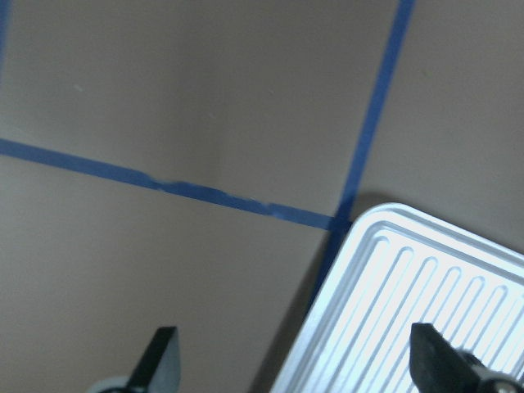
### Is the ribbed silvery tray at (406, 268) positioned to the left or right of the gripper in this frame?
right

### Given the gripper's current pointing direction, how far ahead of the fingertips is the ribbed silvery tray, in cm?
11.1

